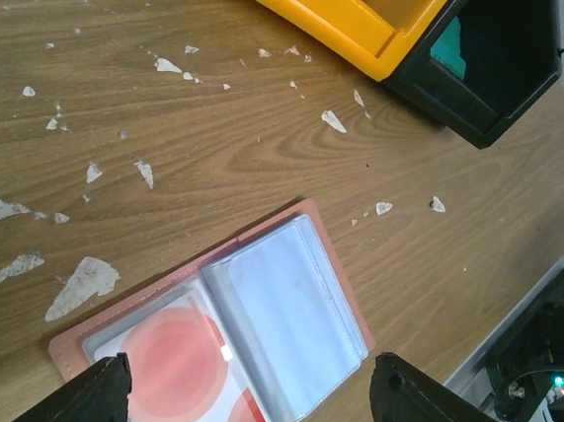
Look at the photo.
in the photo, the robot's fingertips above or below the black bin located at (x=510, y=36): below
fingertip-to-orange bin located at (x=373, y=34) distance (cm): 21.4
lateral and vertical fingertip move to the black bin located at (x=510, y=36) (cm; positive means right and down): 20.3, -8.7
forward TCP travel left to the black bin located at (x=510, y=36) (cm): 26.4
